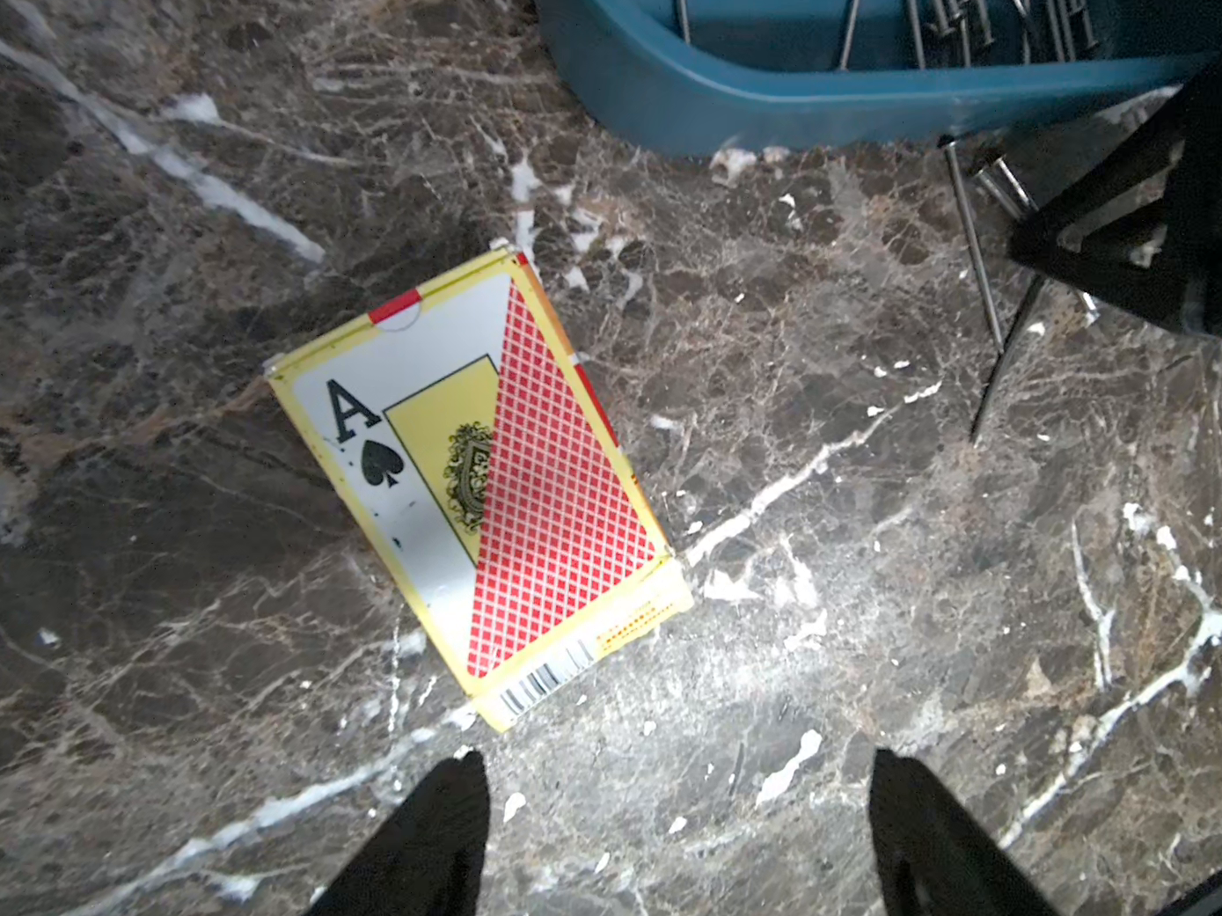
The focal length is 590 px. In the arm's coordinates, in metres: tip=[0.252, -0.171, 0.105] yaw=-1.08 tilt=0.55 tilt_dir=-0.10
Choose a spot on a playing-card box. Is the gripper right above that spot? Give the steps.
Playing-card box: at (442, 403)
Going straight down, the gripper lands at: (598, 638)
Error right in the image ≈ -0.039 m
Error up in the image ≈ 0.061 m
Image right, in the arm's axes = (cos(yaw), sin(yaw)) = (cos(-1.08), sin(-1.08)) = (0.471, -0.882)
Image up, in the arm's axes = (-sin(yaw), cos(yaw)) = (0.882, 0.471)
Move = error right · image right + error up · image up = -0.039 · (0.471, -0.882) + 0.061 · (0.882, 0.471) = (0.035, 0.063) m
Target = tip + move = (0.252, -0.171) + (0.035, 0.063) = (0.287, -0.108) m
Length of the move = √(0.035² + 0.063²) = 0.072 m
Lined up (within 0.02 m)? 0.072 ≥ 0.02, so no
